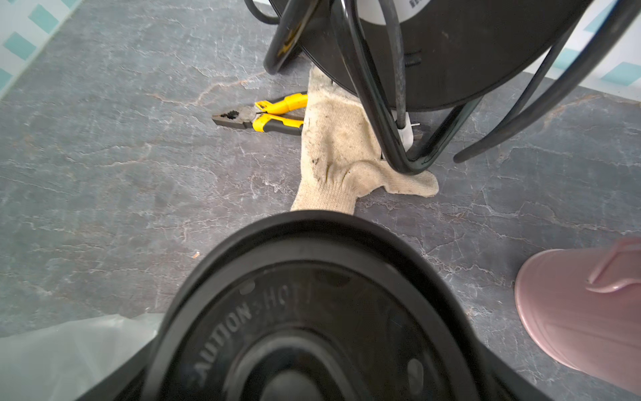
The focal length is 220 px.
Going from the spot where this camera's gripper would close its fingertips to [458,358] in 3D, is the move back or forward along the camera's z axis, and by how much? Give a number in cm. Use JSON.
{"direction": "back", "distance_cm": 3.9}

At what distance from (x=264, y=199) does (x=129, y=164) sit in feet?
0.597

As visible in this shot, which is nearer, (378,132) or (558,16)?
(558,16)

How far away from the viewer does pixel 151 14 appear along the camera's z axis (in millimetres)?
353

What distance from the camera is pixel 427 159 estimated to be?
0.238m

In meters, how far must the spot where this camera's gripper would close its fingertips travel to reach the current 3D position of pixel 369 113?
0.147

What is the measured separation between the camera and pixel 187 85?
0.308 meters

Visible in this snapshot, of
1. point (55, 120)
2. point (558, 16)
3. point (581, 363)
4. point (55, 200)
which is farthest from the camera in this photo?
point (55, 120)

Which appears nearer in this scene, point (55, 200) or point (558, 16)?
point (558, 16)

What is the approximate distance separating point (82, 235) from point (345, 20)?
344mm

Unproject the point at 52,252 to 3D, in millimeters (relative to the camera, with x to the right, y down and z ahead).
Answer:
(-302, 62, 257)

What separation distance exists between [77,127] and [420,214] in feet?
1.479

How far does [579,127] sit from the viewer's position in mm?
254

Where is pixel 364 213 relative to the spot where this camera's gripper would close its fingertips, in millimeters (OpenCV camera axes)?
(52, -31, 147)

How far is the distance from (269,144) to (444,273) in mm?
230

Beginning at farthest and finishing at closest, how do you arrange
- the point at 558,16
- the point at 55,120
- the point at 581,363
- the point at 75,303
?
the point at 55,120 > the point at 75,303 > the point at 581,363 > the point at 558,16

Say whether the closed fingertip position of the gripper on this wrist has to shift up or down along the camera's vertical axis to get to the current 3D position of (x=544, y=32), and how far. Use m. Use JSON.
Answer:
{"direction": "up", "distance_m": 0.119}

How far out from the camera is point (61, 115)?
31.1cm

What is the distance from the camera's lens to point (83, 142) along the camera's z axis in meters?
0.295

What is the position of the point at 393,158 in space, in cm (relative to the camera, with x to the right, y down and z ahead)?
(7.3, -3.1, 21.0)

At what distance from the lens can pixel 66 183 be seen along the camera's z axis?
0.280 meters

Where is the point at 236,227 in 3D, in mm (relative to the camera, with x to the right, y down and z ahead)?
(-87, 34, 248)

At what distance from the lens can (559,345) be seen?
18.0cm

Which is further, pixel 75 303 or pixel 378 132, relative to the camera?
pixel 75 303

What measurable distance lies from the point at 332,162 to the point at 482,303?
193 mm

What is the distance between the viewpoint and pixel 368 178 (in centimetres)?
24.0

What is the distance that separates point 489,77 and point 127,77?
427 millimetres
